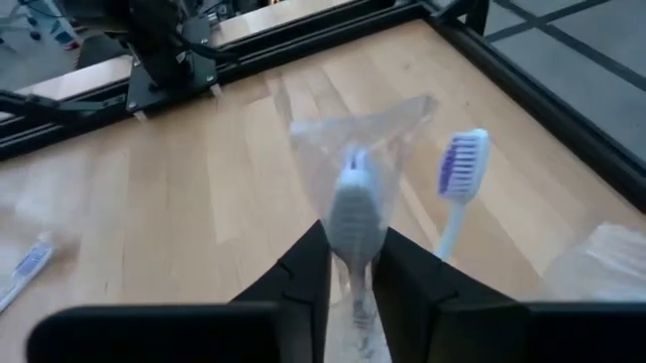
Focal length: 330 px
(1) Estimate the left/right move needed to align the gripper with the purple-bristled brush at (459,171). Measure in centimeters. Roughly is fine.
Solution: 5 to the right
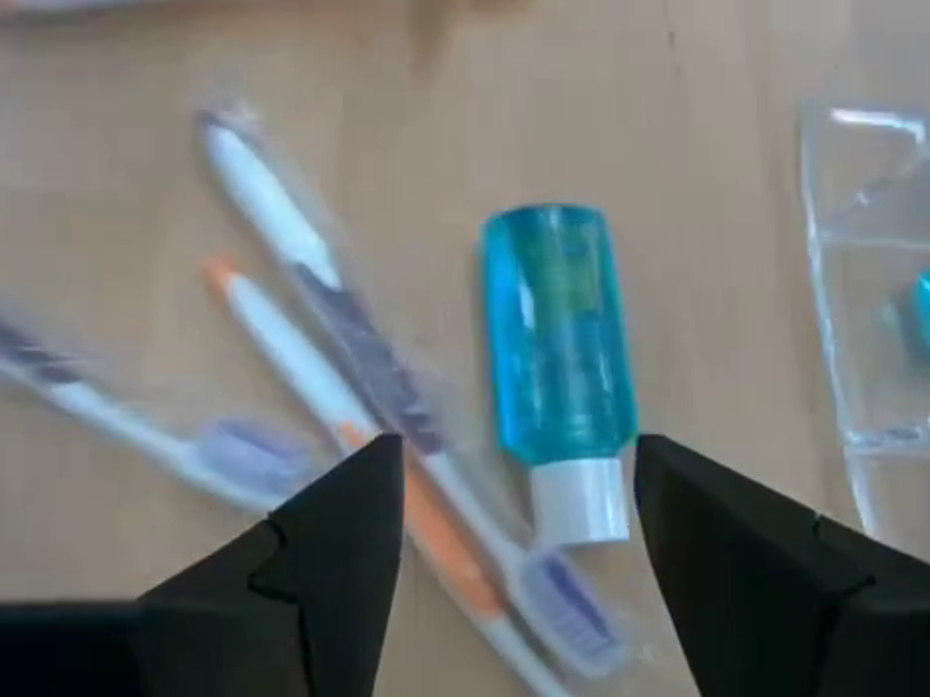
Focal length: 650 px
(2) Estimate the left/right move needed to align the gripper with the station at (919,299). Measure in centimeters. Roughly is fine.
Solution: 13 to the right
